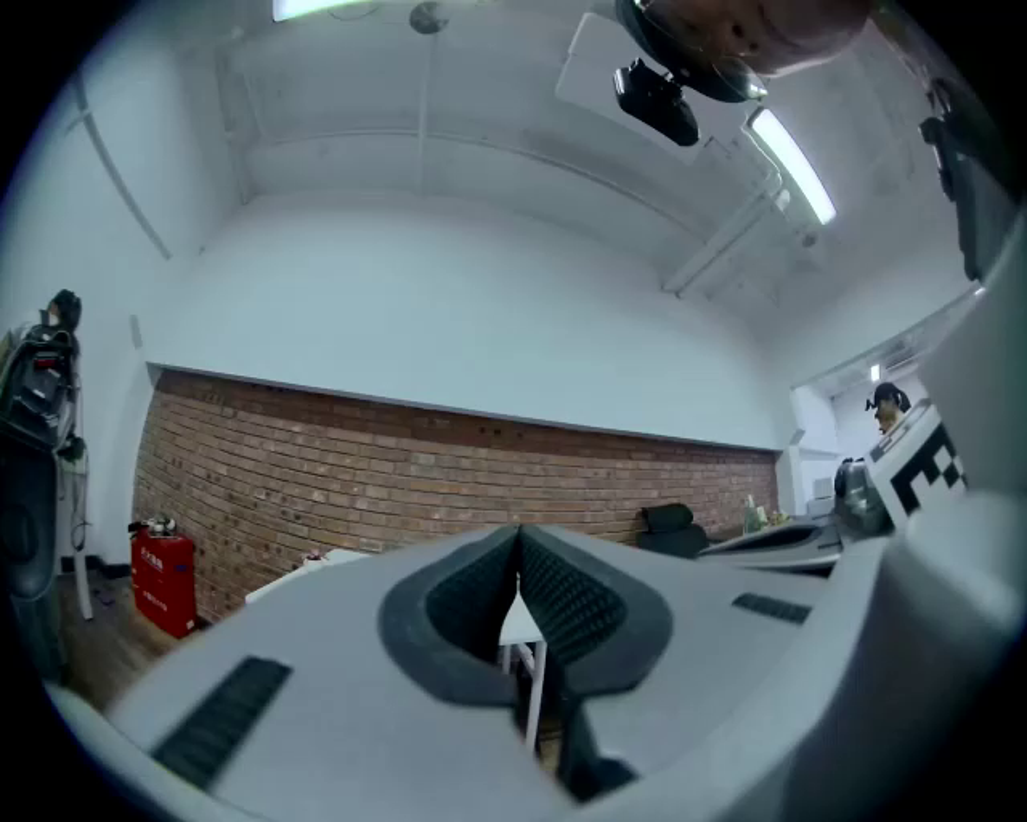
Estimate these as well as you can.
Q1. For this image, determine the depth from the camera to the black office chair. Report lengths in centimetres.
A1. ~111.1 cm

